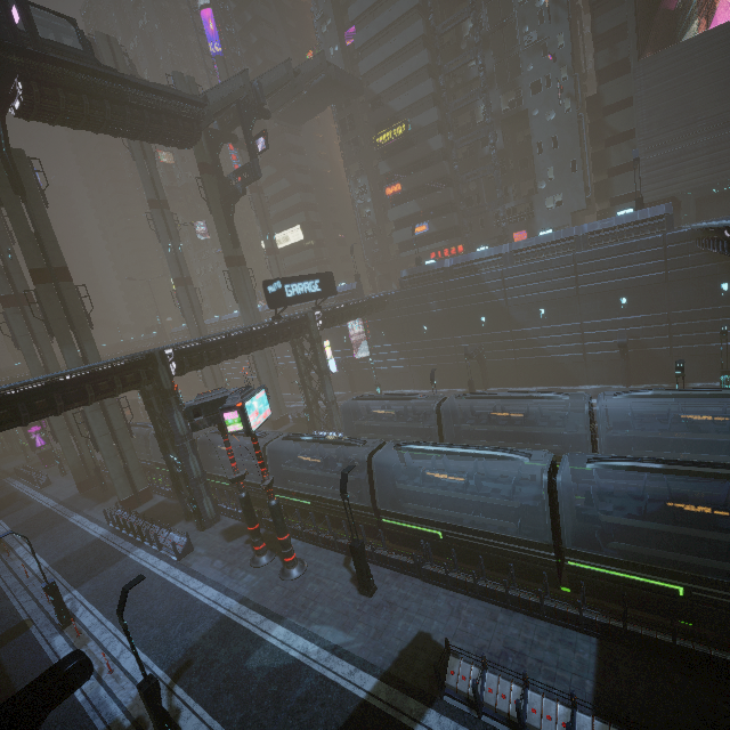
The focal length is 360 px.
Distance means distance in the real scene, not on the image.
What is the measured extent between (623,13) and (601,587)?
165ft

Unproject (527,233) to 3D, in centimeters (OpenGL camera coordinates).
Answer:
(1881, 1525, -4225)

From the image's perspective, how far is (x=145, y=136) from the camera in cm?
2828

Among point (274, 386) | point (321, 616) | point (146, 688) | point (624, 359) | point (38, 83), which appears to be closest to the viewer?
point (146, 688)

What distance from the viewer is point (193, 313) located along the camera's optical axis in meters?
45.0

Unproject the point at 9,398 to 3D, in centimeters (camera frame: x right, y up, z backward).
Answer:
(-1589, -151, -1633)

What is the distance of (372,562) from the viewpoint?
17.6 meters

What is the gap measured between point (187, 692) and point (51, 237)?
29.3 metres

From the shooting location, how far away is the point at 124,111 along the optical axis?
25766 millimetres

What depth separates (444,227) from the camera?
1816 inches

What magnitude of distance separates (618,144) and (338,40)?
37587 millimetres

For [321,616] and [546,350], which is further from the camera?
[546,350]

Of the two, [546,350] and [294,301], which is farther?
[546,350]

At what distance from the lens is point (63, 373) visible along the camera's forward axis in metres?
17.3

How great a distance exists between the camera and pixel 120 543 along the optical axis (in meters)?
24.7

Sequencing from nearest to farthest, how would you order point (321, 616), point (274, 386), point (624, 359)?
point (321, 616), point (624, 359), point (274, 386)

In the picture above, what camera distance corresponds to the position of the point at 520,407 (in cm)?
3194

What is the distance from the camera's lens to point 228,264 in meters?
37.3

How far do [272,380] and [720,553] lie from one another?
120ft

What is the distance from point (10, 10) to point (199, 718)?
1412 inches

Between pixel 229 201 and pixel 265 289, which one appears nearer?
pixel 265 289

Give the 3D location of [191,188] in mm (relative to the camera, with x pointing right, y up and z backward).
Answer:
(-35891, 36362, -75312)

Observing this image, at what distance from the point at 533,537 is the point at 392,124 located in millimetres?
49120
